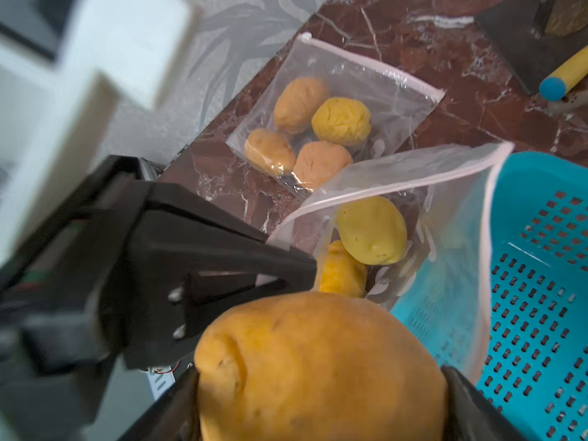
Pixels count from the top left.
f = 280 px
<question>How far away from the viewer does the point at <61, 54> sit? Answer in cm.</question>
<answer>7.1 cm</answer>
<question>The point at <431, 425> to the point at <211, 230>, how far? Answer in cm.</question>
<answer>10.0 cm</answer>
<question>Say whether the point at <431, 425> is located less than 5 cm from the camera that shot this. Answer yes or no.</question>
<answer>No</answer>
